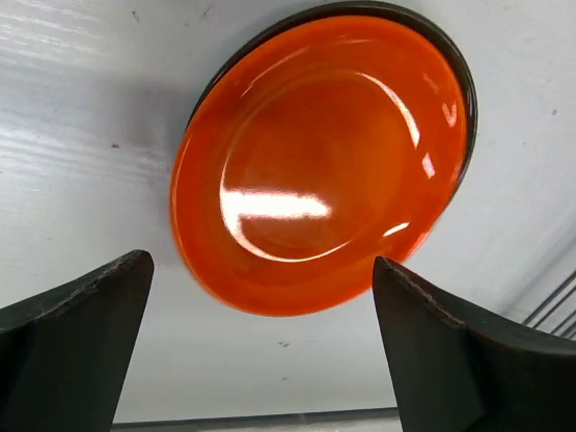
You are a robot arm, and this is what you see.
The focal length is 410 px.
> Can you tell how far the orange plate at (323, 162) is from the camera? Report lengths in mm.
I'd say 202 millimeters.
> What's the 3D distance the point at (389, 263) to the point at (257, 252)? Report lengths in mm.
Somewhere around 97 millimeters.
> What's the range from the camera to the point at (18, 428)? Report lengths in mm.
Looks like 75 millimeters.
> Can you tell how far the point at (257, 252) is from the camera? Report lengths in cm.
Around 21.7 centimeters.
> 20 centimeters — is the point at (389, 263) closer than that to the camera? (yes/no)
yes
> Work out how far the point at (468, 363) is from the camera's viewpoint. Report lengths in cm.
The point at (468, 363) sits about 7.5 centimeters away.
